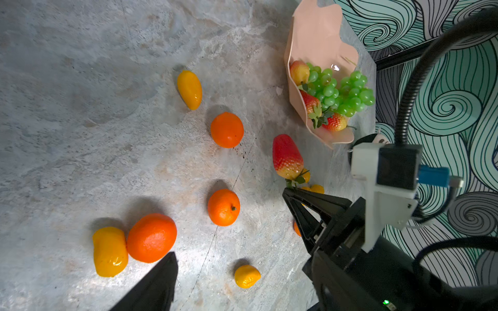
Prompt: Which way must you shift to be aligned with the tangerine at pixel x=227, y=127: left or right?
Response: It's left for the tangerine at pixel x=227, y=127.

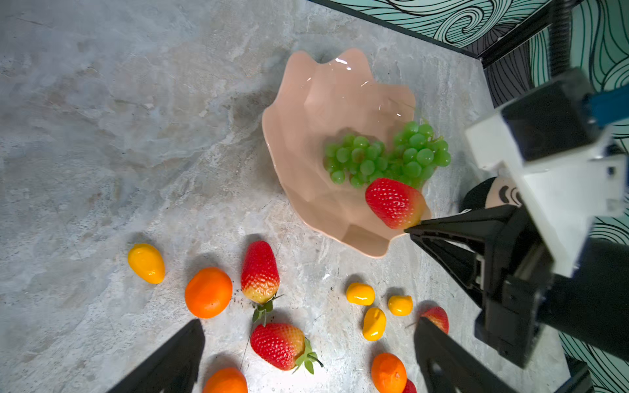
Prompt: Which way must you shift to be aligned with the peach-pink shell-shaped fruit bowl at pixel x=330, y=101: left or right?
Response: It's right for the peach-pink shell-shaped fruit bowl at pixel x=330, y=101.

